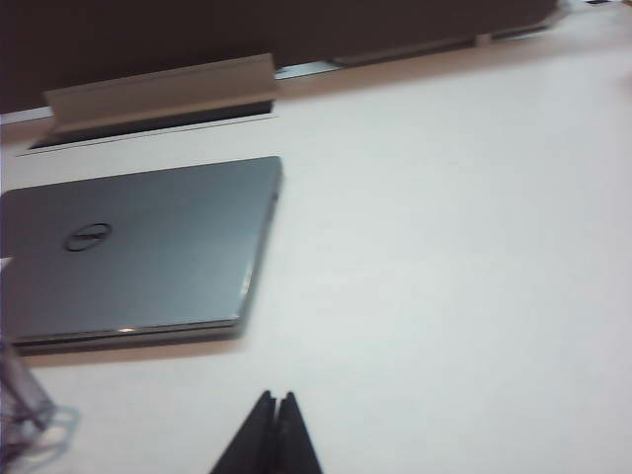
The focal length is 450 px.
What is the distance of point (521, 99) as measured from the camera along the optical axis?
524mm

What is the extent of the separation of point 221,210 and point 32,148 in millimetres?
451

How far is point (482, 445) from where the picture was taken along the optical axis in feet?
0.730

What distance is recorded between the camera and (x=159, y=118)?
0.682 m

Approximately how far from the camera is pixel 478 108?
52.7 centimetres

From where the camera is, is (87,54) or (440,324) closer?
(440,324)

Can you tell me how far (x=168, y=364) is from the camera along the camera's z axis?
0.297 meters

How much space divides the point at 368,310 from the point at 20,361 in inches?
7.88

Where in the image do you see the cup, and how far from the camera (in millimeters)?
(19, 405), 223 millimeters

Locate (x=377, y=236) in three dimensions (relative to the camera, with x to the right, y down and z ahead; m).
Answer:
(0.046, 0.001, 0.368)

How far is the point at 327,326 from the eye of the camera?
0.300 metres

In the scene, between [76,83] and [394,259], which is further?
[76,83]

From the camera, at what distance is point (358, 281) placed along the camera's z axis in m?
0.329

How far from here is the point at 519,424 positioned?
8.97 inches

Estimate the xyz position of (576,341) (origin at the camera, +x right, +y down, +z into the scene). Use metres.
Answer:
(0.147, 0.061, 0.261)

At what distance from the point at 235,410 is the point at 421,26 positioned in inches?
23.75

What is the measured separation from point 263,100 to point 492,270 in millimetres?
471

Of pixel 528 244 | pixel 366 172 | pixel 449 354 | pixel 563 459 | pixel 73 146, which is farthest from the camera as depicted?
pixel 73 146
